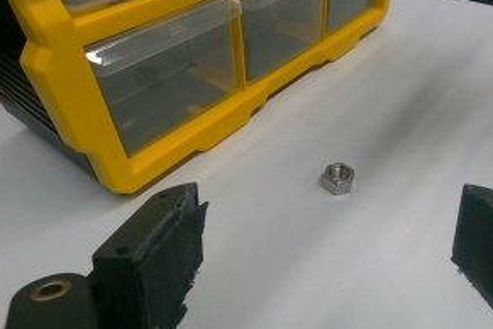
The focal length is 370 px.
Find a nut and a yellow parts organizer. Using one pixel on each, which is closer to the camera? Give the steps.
Nut: at (337, 178), depth ≈ 27.0 cm
Yellow parts organizer: at (158, 56), depth ≈ 23.5 cm
Comparison: 23.5 < 27.0
Closer: yellow parts organizer
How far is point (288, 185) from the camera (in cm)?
27.3
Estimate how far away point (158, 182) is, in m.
0.273
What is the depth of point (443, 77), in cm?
38.6
